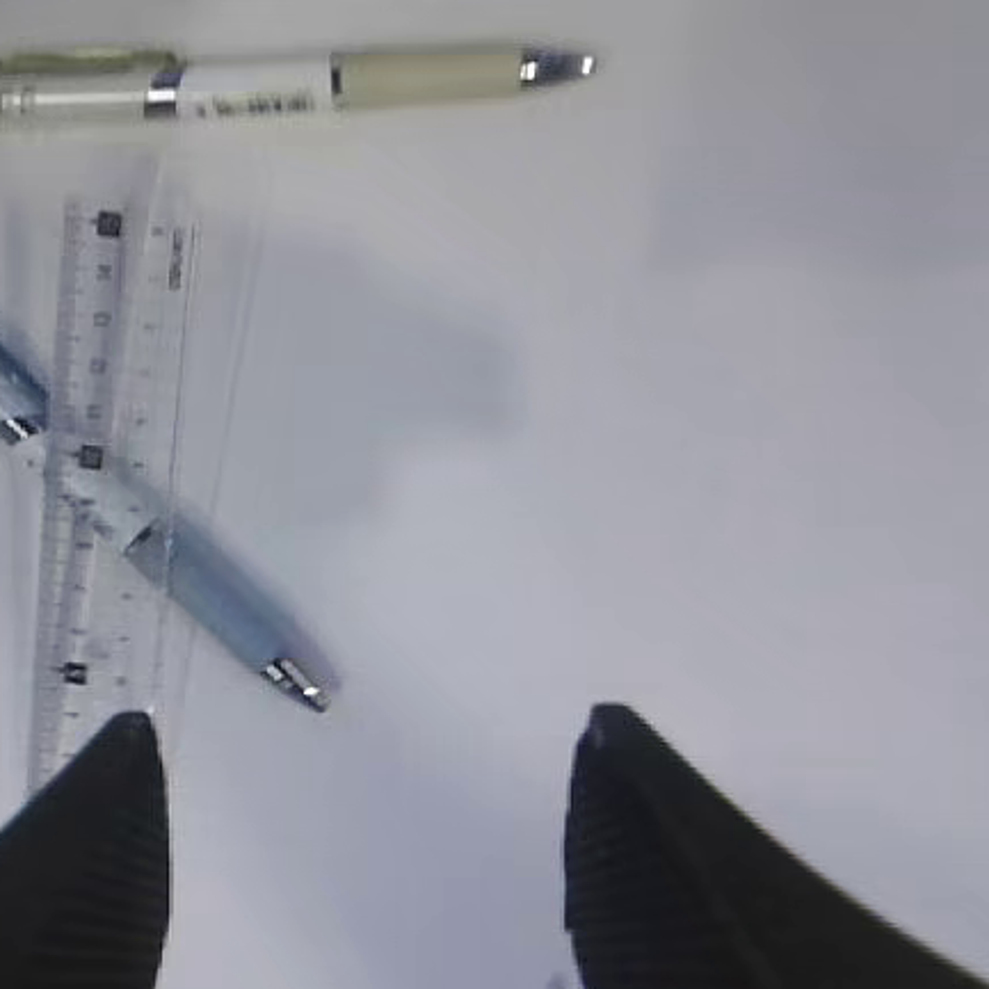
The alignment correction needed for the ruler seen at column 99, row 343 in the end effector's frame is 2 in to the left and 0 in up.
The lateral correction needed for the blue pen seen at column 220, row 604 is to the left.
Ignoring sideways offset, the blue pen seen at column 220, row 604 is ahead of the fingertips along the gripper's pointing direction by 4 in.
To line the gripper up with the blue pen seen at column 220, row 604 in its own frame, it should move 1 in to the left and 2 in down.
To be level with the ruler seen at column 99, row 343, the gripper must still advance 6 in.
